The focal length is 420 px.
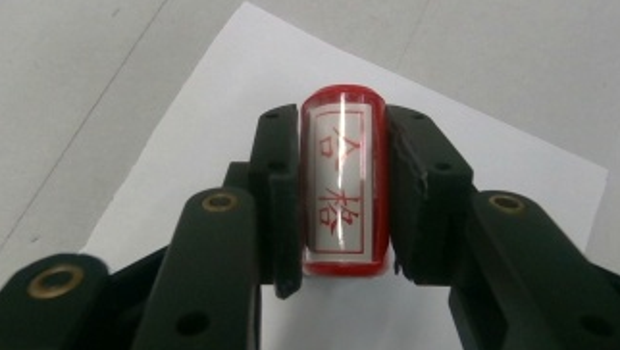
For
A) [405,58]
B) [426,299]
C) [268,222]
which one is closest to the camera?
[268,222]

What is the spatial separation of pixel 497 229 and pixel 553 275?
1.2 cm

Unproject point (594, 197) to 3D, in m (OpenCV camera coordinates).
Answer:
(0.101, 0.008, 0.147)

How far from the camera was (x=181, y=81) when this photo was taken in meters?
0.153

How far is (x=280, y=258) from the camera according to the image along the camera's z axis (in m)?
0.089

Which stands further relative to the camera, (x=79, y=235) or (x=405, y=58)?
(x=405, y=58)

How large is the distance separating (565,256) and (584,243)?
0.096m

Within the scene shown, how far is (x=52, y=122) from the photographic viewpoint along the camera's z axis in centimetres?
14.7

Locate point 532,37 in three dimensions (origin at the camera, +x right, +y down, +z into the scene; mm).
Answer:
(87, -54, 163)

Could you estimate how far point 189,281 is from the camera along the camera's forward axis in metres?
0.061

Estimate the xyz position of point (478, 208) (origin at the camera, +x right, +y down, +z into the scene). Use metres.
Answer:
(0.031, 0.006, 0.078)

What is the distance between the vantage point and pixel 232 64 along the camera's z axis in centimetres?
15.4

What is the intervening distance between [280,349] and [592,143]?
0.133m

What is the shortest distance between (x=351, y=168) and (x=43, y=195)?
107mm

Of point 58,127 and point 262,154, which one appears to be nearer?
point 262,154

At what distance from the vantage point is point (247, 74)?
153 millimetres

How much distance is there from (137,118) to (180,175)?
0.027m

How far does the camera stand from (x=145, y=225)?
138 mm

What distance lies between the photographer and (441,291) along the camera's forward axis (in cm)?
13.6

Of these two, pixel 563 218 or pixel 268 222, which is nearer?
pixel 268 222

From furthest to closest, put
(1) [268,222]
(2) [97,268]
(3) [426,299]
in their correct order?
(3) [426,299] → (1) [268,222] → (2) [97,268]

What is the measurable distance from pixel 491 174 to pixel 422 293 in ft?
0.161

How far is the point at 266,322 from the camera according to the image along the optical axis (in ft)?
0.428
